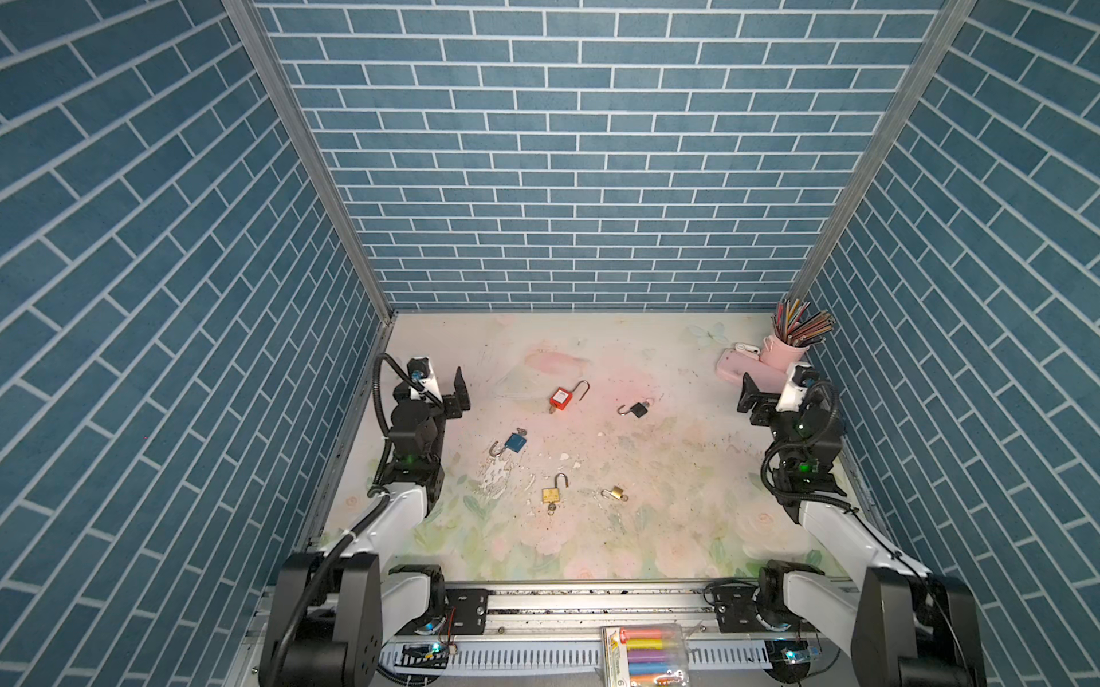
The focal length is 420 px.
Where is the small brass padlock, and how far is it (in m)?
(617, 493), 0.892 m
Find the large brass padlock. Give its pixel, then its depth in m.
(549, 495), 0.884 m
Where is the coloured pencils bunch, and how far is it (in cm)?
(793, 322), 105.9 cm
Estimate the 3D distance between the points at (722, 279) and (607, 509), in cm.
70.7
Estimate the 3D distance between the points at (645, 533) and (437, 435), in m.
0.455
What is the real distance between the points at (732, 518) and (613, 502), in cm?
24.5
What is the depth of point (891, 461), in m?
0.876
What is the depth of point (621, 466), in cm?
93.4
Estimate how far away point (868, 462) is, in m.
0.947
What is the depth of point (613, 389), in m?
1.074
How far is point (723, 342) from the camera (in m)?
1.177
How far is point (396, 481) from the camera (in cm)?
62.6
